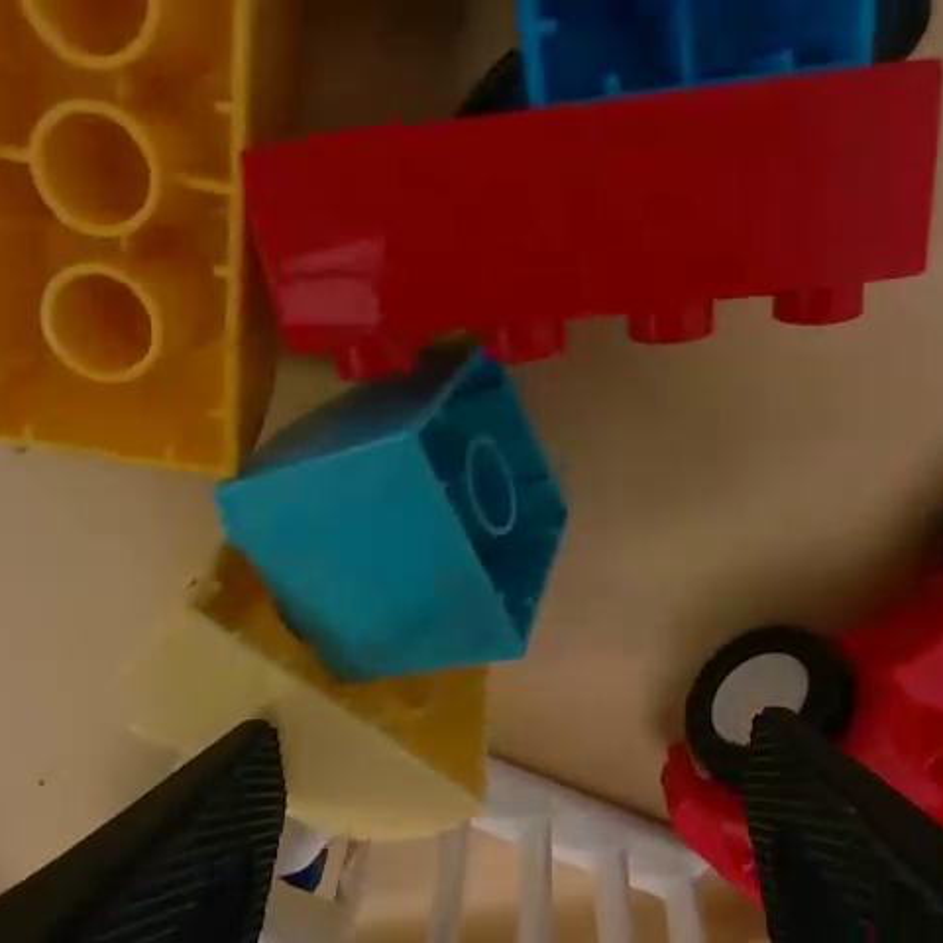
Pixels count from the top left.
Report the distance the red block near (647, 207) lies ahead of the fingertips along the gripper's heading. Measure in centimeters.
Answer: 0.9
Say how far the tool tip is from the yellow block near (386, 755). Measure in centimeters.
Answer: 1.7
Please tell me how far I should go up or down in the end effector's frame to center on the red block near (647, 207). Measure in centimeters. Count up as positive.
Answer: +6.4
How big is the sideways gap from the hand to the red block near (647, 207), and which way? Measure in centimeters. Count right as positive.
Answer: +1.3
